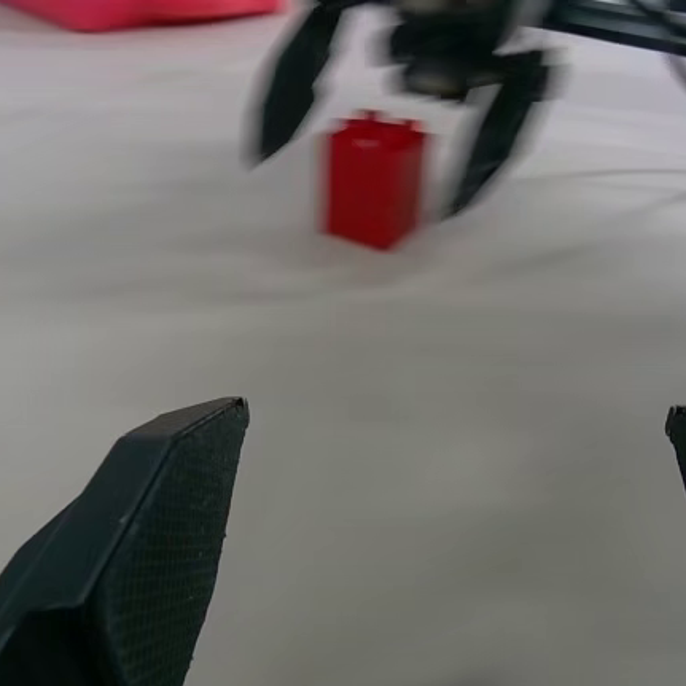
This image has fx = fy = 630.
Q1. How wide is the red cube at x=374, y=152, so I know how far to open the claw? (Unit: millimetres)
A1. Around 37 millimeters

